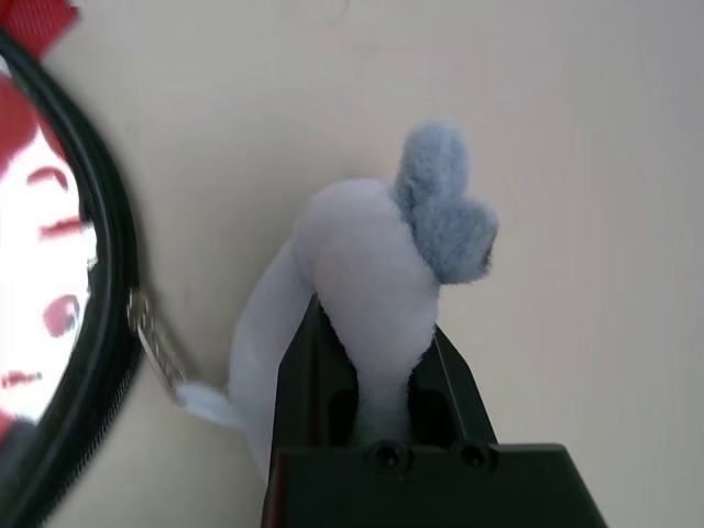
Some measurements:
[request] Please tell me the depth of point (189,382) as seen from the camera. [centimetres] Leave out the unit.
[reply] 16.3
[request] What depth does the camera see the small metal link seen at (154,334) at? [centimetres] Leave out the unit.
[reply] 15.8
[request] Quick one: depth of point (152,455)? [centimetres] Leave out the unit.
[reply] 16.1
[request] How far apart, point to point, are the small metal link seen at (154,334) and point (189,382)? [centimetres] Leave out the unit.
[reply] 2.2
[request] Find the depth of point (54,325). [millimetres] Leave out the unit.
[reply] 147
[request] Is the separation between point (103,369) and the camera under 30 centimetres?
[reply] yes
